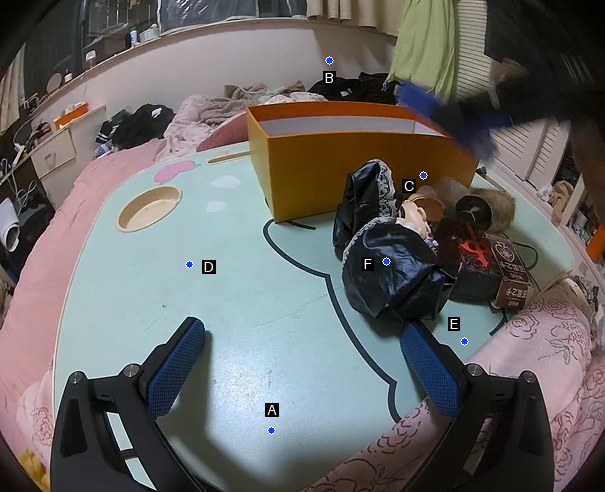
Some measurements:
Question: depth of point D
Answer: Relative to the camera, point D sits at a depth of 6.0 inches.

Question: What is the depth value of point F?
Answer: Looking through the camera, point F is about 4.0 inches away.

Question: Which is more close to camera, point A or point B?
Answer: Of point A and point B, the one in front from the camera's view is point A.

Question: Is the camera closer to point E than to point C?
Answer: yes

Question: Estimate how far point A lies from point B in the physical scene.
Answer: Point B and point A sit about 59.9 inches from each other.

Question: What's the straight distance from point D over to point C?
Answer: Taking depth into account, point D and point C are 8.2 inches apart.

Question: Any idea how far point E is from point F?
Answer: The estimated distance from point F to point E is 2.9 inches.

